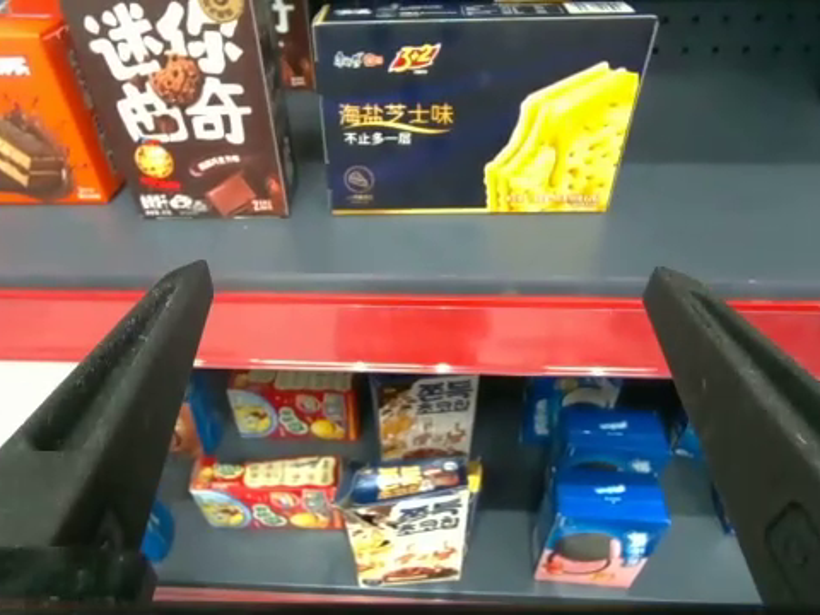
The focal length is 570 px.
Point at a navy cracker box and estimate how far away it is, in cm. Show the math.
Pixel: (479, 111)
Edges: (320, 110), (635, 107)
Size in the image = sqrt((635 - 320)^2 + (110 - 107)^2) = 315 px
Actual size ≈ 16.1 cm
Distance = focal length * actual size / size in the image = 570 * 16.1 / 315 = 29.1 cm
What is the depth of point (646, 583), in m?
0.56
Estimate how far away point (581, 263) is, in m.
0.30
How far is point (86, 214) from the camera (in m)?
0.33
